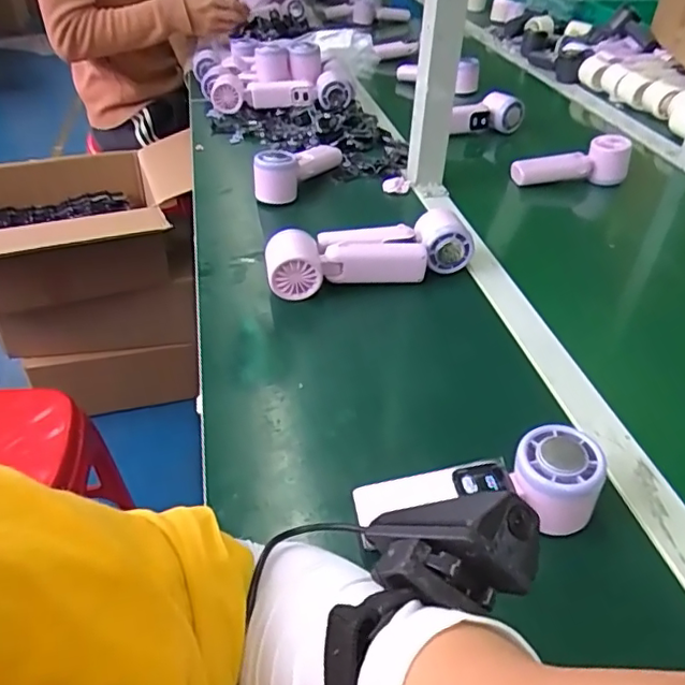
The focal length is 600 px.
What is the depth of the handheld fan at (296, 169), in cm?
83.7
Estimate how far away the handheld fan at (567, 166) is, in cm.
87.3
